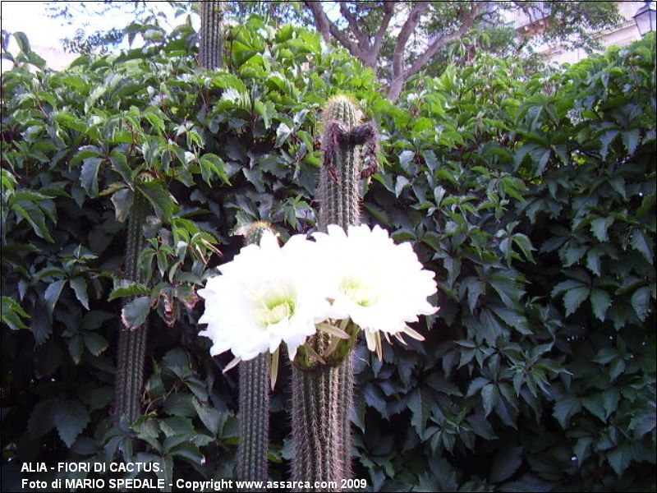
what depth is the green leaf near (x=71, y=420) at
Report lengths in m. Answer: That's 1.53 m.
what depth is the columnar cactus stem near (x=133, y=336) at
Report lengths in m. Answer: That's 1.55 m.
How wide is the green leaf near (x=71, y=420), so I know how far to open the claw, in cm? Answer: That'd be about 6 cm.
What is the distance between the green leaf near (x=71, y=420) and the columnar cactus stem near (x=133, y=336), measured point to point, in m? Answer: They're about 0.17 m apart.
